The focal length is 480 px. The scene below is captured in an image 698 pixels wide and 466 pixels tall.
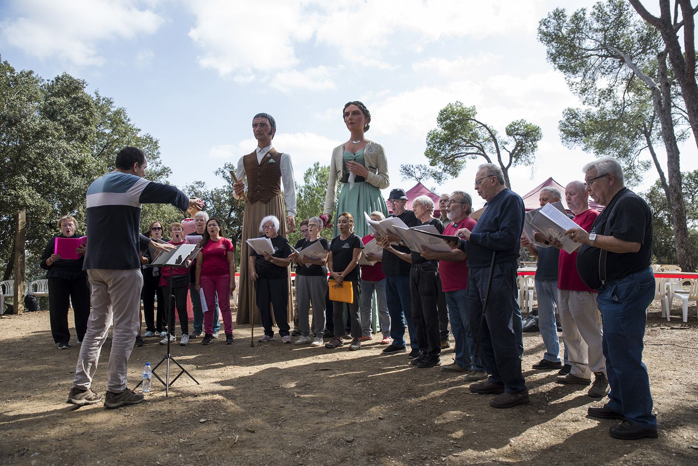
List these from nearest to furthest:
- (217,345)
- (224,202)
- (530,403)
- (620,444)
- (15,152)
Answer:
(620,444), (530,403), (217,345), (15,152), (224,202)

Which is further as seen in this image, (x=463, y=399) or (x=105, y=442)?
(x=463, y=399)

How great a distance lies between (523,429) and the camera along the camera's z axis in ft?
11.2

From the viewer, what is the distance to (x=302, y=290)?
7094 millimetres

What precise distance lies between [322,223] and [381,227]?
269cm

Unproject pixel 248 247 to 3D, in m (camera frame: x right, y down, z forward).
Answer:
(-1.67, 0.24, 7.98)

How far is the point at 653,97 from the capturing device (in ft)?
52.1

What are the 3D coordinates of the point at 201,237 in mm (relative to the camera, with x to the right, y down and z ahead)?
(-2482, 77, 8086)

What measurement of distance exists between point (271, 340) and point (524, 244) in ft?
13.4

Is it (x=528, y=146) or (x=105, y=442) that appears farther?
(x=528, y=146)

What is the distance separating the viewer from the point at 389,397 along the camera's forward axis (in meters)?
4.30

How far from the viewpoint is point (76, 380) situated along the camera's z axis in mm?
4062

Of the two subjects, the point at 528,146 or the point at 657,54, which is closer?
the point at 657,54

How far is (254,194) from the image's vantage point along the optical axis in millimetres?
8062

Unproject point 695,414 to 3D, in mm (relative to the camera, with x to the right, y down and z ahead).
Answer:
(2679, 1403, 3723)

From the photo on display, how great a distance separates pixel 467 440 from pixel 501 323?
1049 millimetres

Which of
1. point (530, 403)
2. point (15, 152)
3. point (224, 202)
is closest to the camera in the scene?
point (530, 403)

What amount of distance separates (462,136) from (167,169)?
66.1 ft

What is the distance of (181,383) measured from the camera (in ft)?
15.7

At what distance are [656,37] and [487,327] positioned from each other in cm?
1893

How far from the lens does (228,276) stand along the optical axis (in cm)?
739

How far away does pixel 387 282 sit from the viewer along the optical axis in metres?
6.41

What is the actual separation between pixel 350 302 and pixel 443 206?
2482 millimetres
